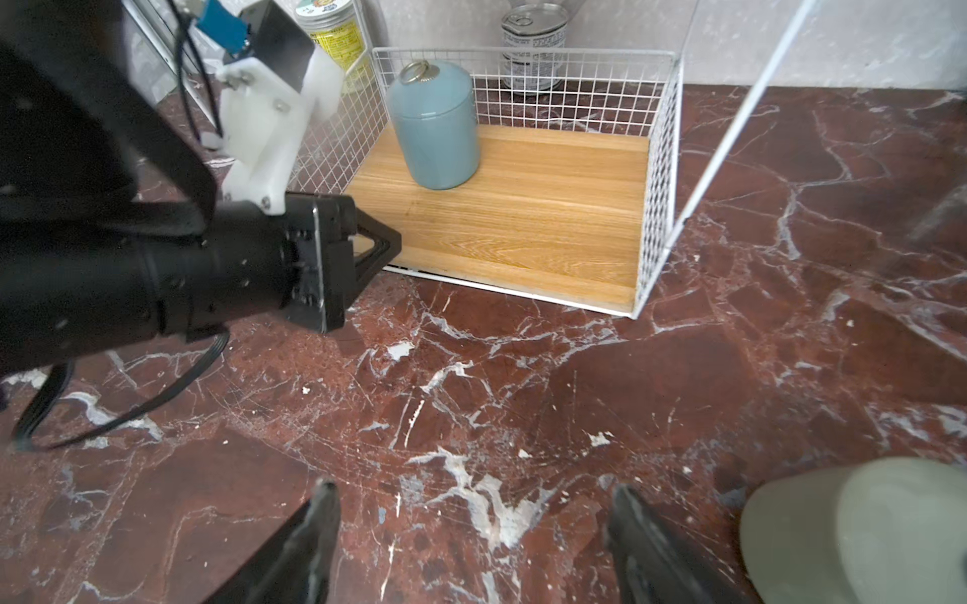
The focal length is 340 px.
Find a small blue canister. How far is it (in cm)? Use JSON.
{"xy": [431, 91], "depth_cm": 27.3}
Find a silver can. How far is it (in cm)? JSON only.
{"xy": [535, 23], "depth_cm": 38.0}
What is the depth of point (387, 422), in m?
0.246
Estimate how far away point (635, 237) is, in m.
0.283
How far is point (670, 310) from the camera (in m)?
0.261
